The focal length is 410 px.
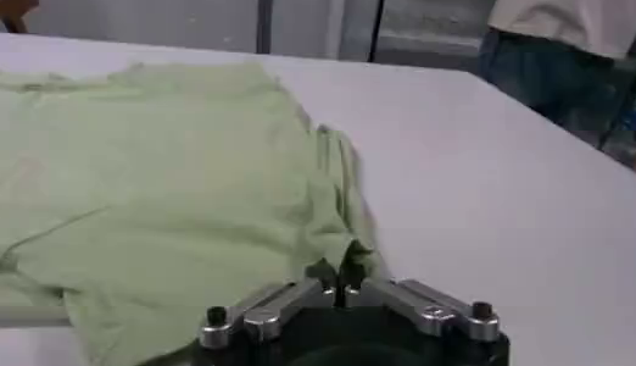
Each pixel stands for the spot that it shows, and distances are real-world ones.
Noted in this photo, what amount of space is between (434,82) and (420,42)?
1.249 meters

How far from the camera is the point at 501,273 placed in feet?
0.815

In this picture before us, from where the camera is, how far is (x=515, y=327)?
0.215 m

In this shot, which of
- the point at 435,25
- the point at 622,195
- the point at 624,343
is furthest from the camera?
the point at 435,25

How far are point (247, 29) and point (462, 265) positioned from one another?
5.820 feet

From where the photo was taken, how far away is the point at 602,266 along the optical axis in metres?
0.267

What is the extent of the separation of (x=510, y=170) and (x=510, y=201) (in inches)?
2.31

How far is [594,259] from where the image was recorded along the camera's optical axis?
0.274 meters

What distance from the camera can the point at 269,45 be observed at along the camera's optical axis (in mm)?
1859

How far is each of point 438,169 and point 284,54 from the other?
166.5cm

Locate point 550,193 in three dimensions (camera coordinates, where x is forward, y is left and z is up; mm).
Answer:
(342, -200, -9)

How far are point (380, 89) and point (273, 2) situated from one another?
56.95 inches

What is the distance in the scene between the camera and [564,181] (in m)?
0.366

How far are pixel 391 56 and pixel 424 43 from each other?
155 millimetres

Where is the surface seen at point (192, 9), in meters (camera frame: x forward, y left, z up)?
(1.741, 0.540, 0.743)

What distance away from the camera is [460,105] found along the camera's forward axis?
1.655ft

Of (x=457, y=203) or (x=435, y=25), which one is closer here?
(x=457, y=203)

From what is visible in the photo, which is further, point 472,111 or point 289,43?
point 289,43

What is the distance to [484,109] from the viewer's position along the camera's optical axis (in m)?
0.503

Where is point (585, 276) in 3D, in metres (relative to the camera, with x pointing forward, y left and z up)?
(0.256, -0.174, -0.061)

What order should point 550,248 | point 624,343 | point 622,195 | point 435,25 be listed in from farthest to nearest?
point 435,25
point 622,195
point 550,248
point 624,343

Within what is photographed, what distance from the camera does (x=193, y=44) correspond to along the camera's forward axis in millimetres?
1817

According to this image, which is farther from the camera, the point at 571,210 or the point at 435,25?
the point at 435,25
